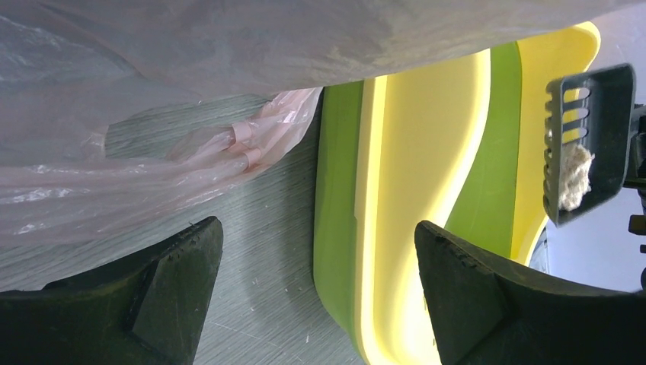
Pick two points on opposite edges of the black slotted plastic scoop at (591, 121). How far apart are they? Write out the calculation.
Physical size ≈ 10.0 cm
Edge pixels: (589, 211), (593, 71)
Apparent size = √((593 − 589)² + (211 − 71)²) = 140 px
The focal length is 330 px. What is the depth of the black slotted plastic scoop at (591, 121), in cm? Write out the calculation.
Distance from the camera = focal length × physical size ÷ apparent size = 330 × 10.0 ÷ 140 = 23.6 cm
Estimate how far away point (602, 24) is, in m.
0.54
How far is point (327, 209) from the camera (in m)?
0.28
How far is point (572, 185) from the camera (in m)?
0.22
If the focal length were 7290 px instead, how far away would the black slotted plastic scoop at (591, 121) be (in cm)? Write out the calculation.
Distance from the camera = focal length × physical size ÷ apparent size = 7290 × 10.0 ÷ 140 = 520.7 cm
